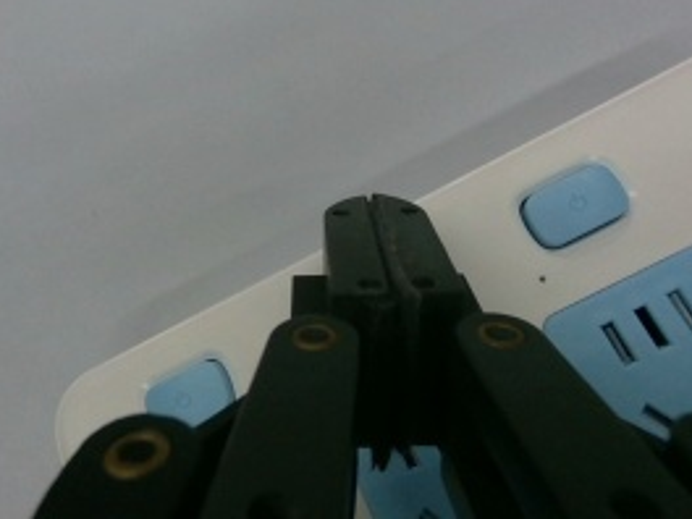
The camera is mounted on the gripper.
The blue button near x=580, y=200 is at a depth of 0.11 m.
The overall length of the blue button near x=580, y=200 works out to 0.02 m.
